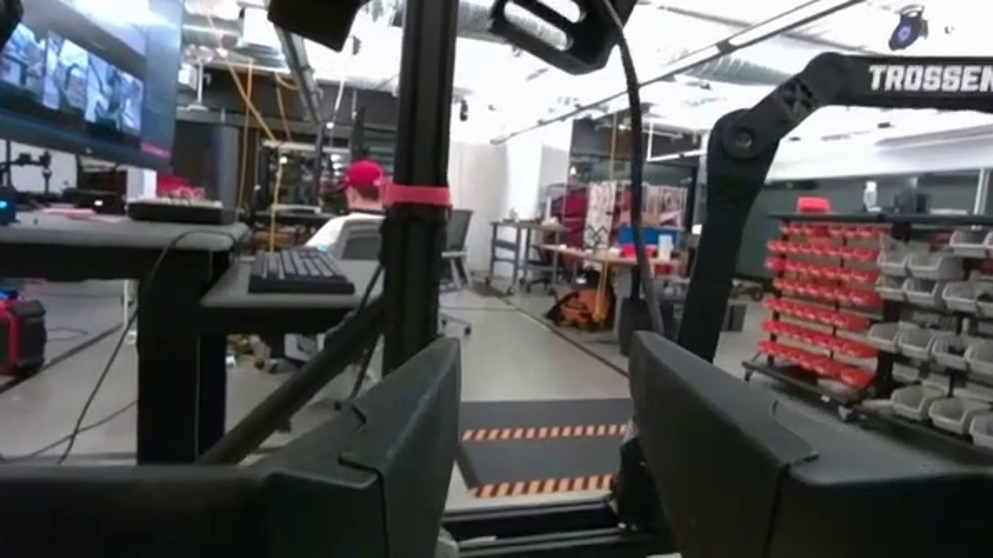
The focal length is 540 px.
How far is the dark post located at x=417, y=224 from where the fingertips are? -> 315 mm.
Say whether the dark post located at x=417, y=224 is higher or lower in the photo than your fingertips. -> Higher.
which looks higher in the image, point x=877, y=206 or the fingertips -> Point x=877, y=206.
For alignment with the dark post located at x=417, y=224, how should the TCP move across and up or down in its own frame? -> 77 mm left, 57 mm down.
